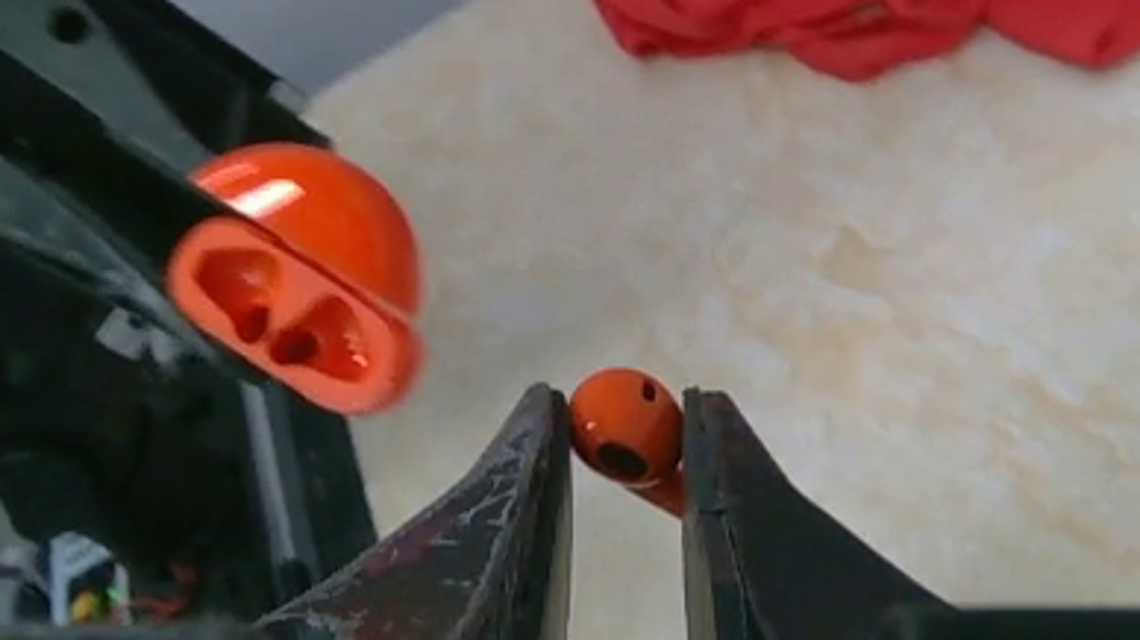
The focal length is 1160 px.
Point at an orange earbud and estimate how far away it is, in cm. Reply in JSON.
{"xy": [627, 418], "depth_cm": 13.9}
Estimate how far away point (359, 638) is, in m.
0.071
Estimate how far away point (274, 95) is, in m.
0.276
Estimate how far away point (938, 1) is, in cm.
55.1
